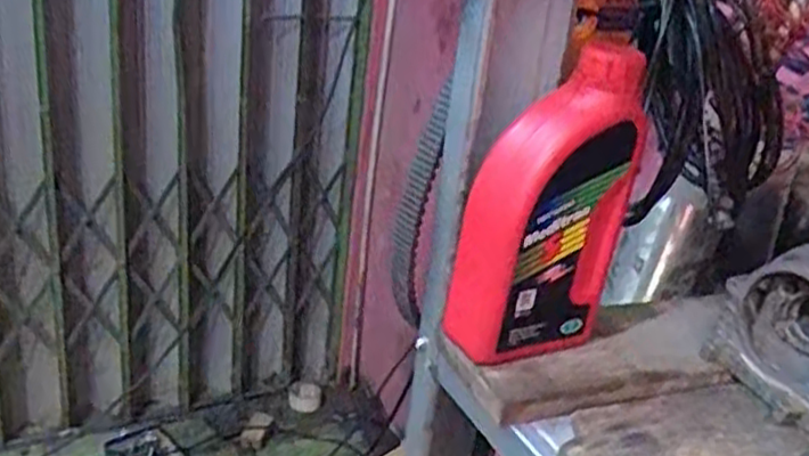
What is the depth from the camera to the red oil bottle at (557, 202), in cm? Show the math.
Edge pixels: (590, 43), (500, 363)
Physical size across the line of sight ≈ 23.4 cm
Size in pixels = √((590 - 500)² + (363 - 43)²) = 332 px
Focal length ≈ 820 px
Depth = focal length × physical size / size in pixels = 820 × 23.4 / 332 = 57.8 cm
